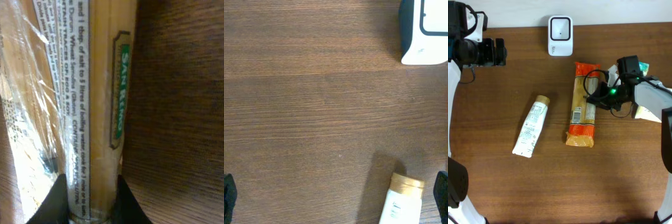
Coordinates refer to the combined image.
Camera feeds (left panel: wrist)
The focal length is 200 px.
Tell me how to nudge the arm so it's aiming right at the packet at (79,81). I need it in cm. left: 0.3, up: 5.5
